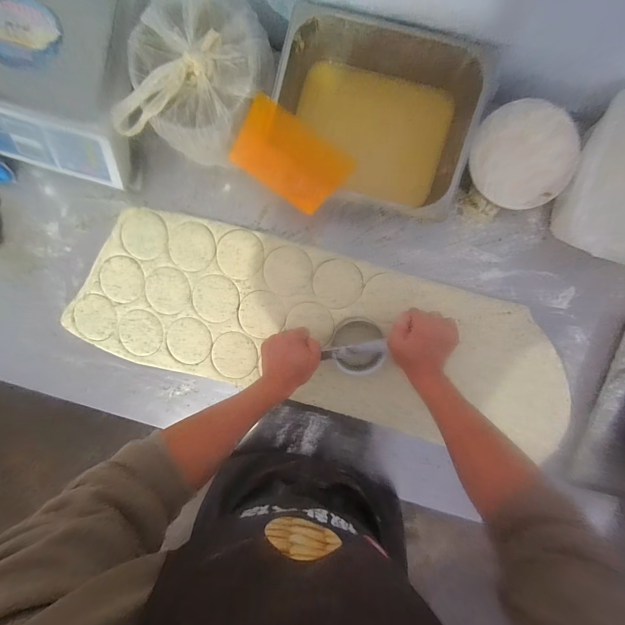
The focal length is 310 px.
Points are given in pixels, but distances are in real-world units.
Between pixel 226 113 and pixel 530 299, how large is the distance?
25.57 inches

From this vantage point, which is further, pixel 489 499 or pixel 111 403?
pixel 111 403

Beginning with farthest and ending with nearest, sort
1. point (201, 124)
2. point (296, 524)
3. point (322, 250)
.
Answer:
point (322, 250) → point (201, 124) → point (296, 524)

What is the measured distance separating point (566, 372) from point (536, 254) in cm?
24.0

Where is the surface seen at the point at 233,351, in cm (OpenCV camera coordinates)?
(-16.6, 8.2, 64.4)

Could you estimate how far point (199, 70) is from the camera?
18.63 inches

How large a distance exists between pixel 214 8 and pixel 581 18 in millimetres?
555

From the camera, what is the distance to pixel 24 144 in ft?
1.967

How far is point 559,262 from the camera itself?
586 millimetres

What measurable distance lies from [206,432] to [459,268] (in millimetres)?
527

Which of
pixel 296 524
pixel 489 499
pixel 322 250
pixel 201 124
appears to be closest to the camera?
pixel 296 524

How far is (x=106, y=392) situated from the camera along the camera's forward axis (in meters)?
0.660

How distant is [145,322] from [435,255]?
1.993 feet

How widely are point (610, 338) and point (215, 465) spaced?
2.458 ft

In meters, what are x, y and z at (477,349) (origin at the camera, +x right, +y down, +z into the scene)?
(0.321, 0.071, 0.596)

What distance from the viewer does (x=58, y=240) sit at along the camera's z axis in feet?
2.178

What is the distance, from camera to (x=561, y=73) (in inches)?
20.27

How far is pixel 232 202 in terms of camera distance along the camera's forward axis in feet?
2.032

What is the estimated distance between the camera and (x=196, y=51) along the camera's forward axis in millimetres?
466

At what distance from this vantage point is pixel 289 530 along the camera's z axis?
32.2 cm

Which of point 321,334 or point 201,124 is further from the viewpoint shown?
point 321,334

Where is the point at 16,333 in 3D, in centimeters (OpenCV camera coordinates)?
(-64.5, 4.7, 66.7)

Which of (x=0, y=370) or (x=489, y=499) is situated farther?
(x=0, y=370)
